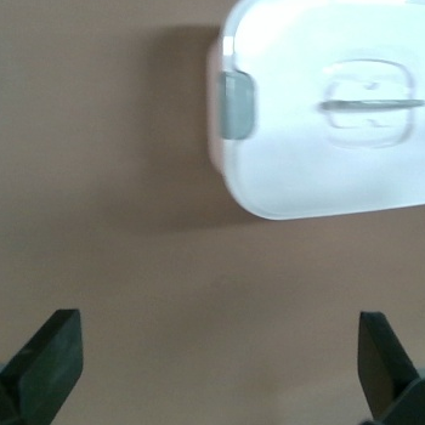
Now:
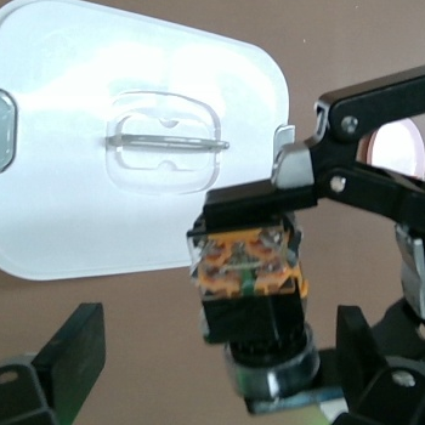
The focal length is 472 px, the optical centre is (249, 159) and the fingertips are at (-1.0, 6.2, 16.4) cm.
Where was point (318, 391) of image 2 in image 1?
out of view
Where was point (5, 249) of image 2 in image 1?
[255, 197]
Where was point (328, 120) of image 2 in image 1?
out of view
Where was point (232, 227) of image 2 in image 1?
out of view
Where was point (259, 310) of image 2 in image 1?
out of view
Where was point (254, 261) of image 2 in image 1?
out of view
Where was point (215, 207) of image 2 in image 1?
out of view
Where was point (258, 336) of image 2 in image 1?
out of view
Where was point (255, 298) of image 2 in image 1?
out of view
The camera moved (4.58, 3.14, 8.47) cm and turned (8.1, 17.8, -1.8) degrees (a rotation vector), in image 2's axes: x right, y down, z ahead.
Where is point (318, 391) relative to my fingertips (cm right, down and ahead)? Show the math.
Same point in image 1: out of view, so can't triangulate
Depth by eye ≈ 16.9 cm
Right of the camera = (x - centre x) * depth / focal length = (318 - 249) * 16.9 / 472 = 2.5 cm
Down from the camera = (y - centre y) * depth / focal length = (391 - 159) * 16.9 / 472 = 8.3 cm
Offset = (right, down, depth) - fingertips = (2.5, 8.3, 16.9) - (-1.0, 6.2, 16.4) = (3.5, 2.1, 0.5) cm
Between the fingers? no
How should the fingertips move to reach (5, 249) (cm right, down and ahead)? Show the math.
Same point in image 1: (255, 197)
Lens distortion: small
With the camera's turn undone = (255, 197) rotated by (-8.1, -17.8, 1.8) degrees = (100, 267)
Shift in x = 100 - 5 = 95 px
Pixels from centre = 100 - 249 = -149 px
Depth = (focal length * move right - pixels from centre * move ahead) / shift = (472 * 4.58 - (-149) * 8.47) / 95 = (2161.76 - (-1262.03)) / 95 = 3423.79 / 95 = 36.0 cm
Right of the camera ≈ -18.8 cm
Down from the camera ≈ 6.9 cm
Offset = (right, down, depth) - fingertips = (-18.8, 6.9, 36.0) - (-1.0, 6.2, 16.4) = (-17.8, 0.7, 19.6) cm
Between the fingers? no
